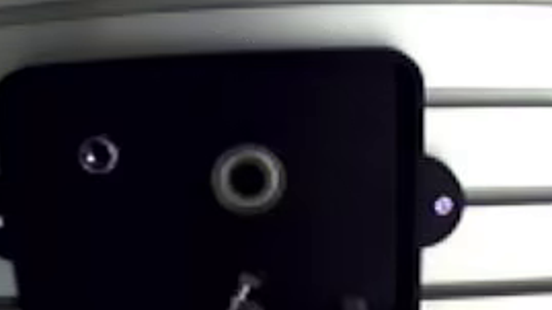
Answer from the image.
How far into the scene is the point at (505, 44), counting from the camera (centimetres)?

36.5 cm.

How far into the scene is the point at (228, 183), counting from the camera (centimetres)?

36.7 cm.

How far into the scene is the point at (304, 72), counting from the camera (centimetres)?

36.1 cm.

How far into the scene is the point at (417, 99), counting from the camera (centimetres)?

35.2 cm.

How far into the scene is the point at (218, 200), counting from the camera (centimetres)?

37.3 cm.

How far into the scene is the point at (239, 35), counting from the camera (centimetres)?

36.6 cm.

